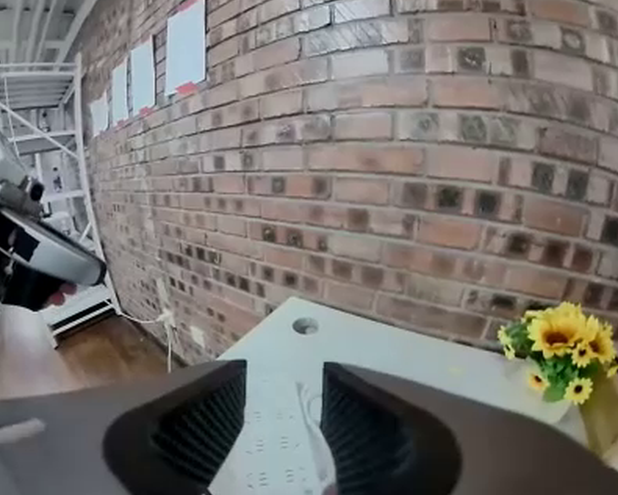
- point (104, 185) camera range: 109cm
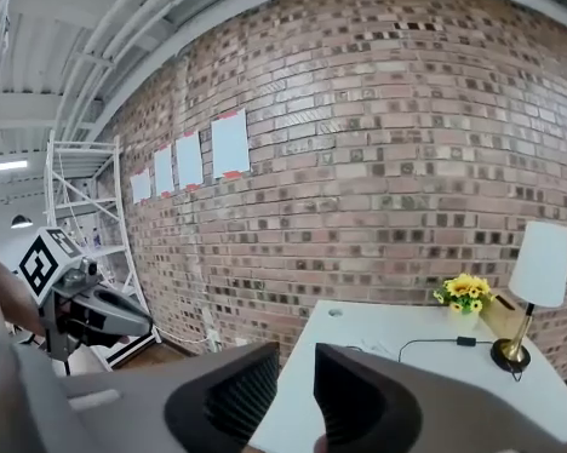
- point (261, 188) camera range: 81cm
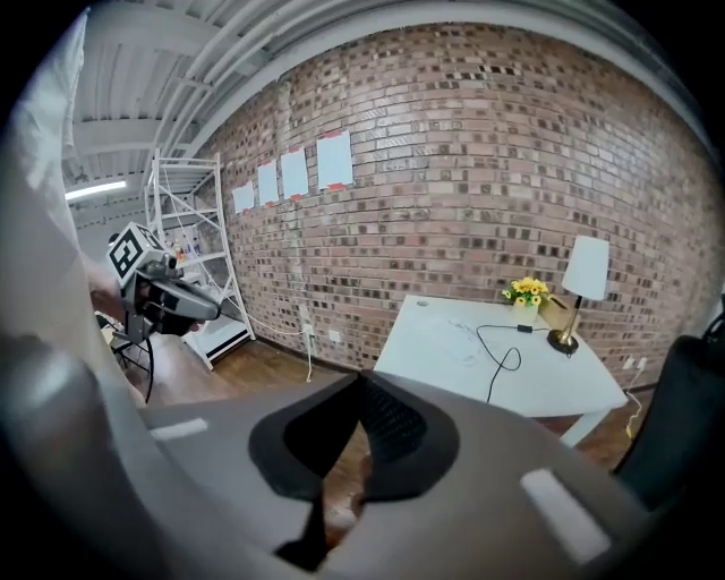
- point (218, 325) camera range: 169cm
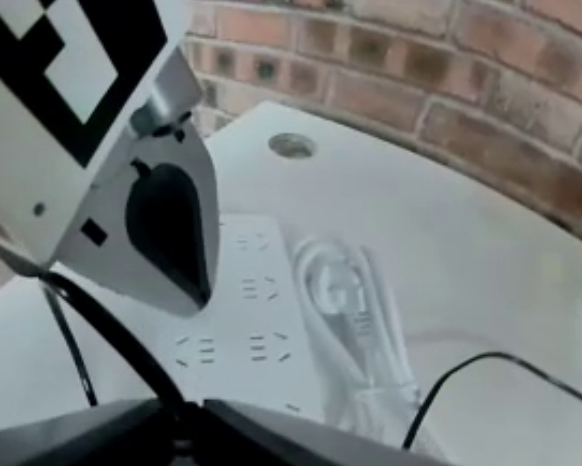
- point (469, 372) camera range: 23cm
